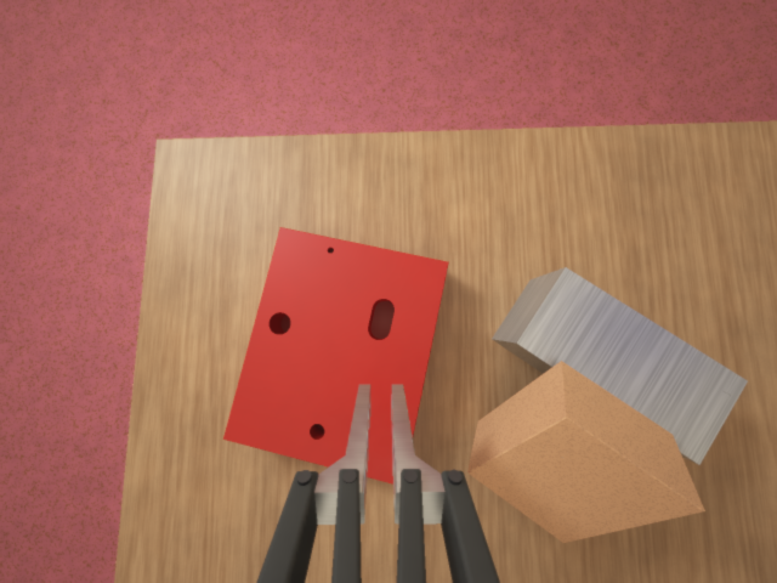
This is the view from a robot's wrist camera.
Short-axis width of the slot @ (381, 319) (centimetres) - 1.5 centimeters
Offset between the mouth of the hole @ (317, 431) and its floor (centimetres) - 1.8 centimeters
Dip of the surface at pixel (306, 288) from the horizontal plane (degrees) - 0 degrees
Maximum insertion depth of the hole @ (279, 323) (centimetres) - 2.0 centimeters
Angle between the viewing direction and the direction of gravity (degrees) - 7 degrees
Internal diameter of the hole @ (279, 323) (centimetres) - 1.5 centimeters
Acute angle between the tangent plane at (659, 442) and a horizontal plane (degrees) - 49 degrees
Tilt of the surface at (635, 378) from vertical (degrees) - 90 degrees
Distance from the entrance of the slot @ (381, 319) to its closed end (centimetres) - 2.0 centimeters
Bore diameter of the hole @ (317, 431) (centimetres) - 1.0 centimeters
